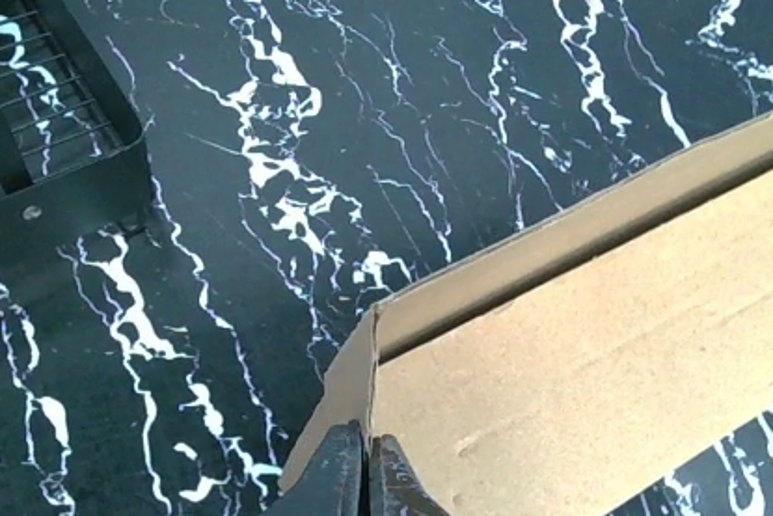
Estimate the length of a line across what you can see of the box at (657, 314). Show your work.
Physical size ≈ 7.1 cm
Opposite edges: (594, 197), (722, 435)
Size in the image = √((722 - 594)² + (435 - 197)²) = 270 px
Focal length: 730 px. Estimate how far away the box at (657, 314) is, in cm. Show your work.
Depth = focal length × physical size / size in the image = 730 × 7.1 / 270 = 19.2 cm
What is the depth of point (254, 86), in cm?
42.4
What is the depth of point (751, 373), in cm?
19.9
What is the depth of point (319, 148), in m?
0.419
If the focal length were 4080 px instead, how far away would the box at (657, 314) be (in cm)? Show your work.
Depth = focal length × physical size / size in the image = 4080 × 7.1 / 270 = 107.3 cm
